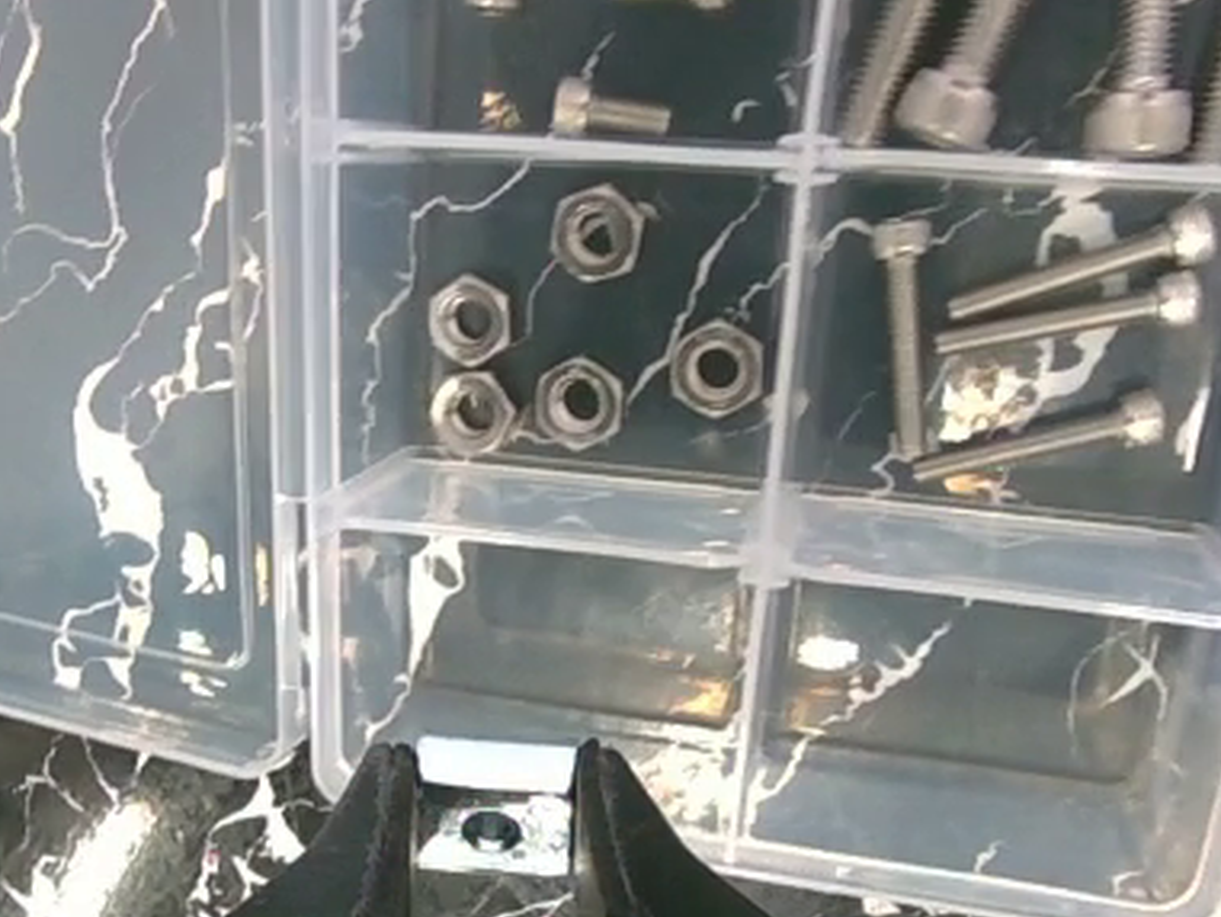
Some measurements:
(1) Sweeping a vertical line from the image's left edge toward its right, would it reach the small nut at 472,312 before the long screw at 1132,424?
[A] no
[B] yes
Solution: [B] yes
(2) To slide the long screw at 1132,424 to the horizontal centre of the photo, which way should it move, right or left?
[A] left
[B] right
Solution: [A] left
